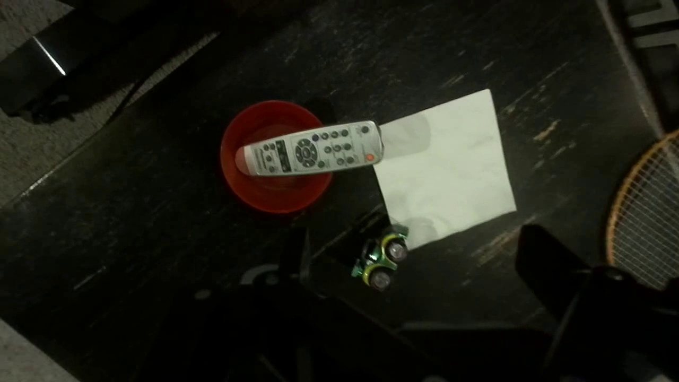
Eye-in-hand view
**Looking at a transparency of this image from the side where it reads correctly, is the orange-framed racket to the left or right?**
Right.

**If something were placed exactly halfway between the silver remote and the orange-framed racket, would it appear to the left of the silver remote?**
No.

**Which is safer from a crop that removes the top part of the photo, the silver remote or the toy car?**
The toy car.

